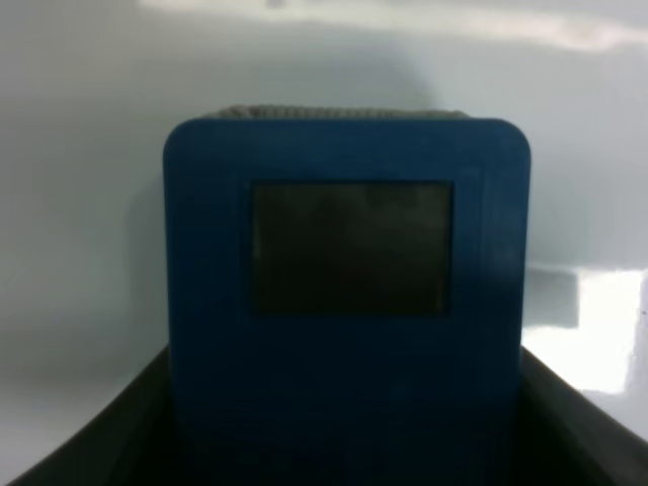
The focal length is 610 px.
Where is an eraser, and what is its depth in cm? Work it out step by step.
Position in the image: (346, 305)
Endpoints: (169, 297), (521, 297)
Span in pixels = 521 − 169 = 352 px
Actual span ≈ 5.7 cm
Depth = focal length × actual span ÷ span in pixels = 610 × 5.7 ÷ 352 = 9.9 cm
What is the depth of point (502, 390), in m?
0.101
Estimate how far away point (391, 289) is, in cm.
9.8
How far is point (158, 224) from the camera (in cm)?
15.9
